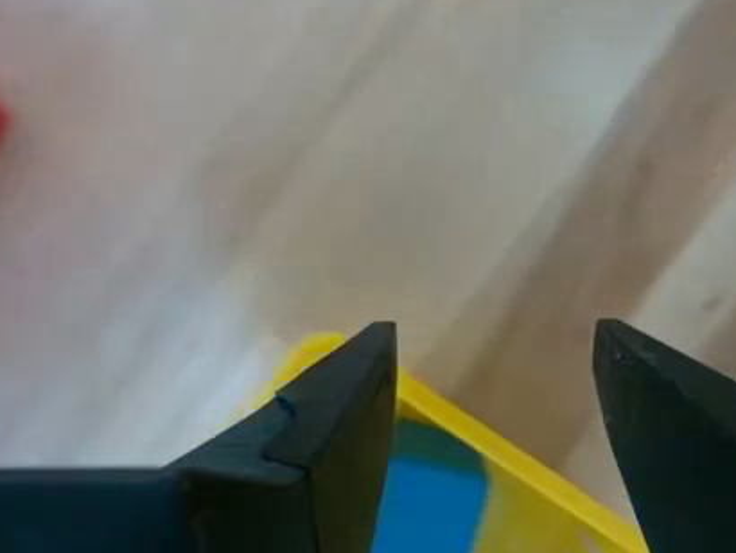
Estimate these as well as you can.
- The yellow basket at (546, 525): offset from the fingertips, in the hand frame? Measure in m. Reply in plain English.
- Head 0.021m right, 0.090m down and 0.047m forward.
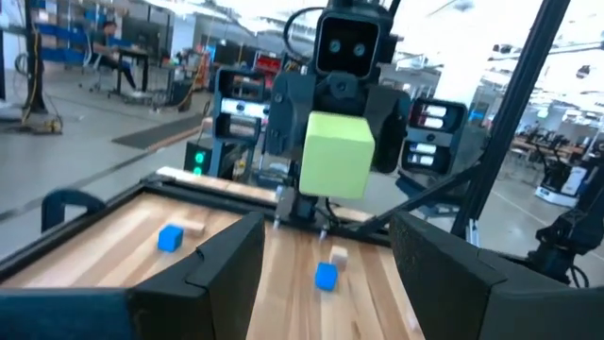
- The light green cube at (338, 142): offset from the fingertips, in the hand frame? Measure in m. Reply in plain English.
- Head 0.004m right, 0.023m up and 0.031m forward.
